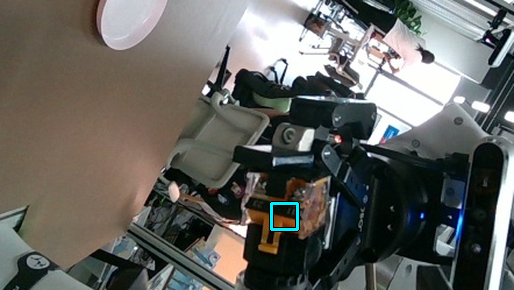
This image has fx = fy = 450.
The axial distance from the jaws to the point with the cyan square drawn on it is 7 centimetres.
